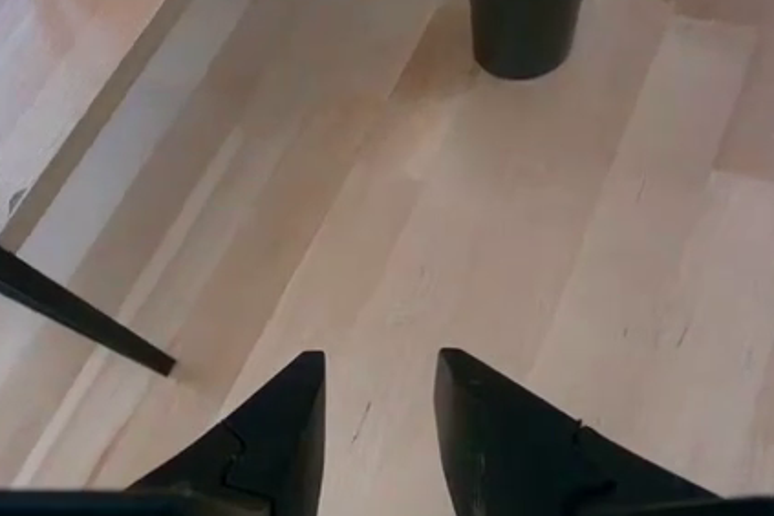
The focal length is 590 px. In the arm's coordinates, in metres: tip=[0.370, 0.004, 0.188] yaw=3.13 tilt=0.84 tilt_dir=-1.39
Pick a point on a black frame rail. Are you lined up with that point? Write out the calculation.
Black frame rail: at (32, 282)
Where the gripper would land, going straight down: (441, 505)
Error right in the picture ≈ -0.148 m
Error up in the picture ≈ 0.073 m
Picture right, in the arm's axes = (cos(yaw), sin(yaw)) = (cos(3.13), sin(3.13)) = (-1.000, 0.012)
Picture up, in the arm's axes = (-sin(yaw), cos(yaw)) = (-0.012, -1.000)
Move = error right × picture right + error up × picture up = -0.148 × (-1.000, 0.012) + 0.073 × (-0.012, -1.000) = (0.147, -0.075) m
Goal = tip + move = (0.370, 0.004) + (0.147, -0.075) = (0.517, -0.071) m
Length of the move = √(0.147² + (-0.075)²) = 0.165 m
Lined up (within 0.02 m)? 0.165 ≥ 0.02, so no
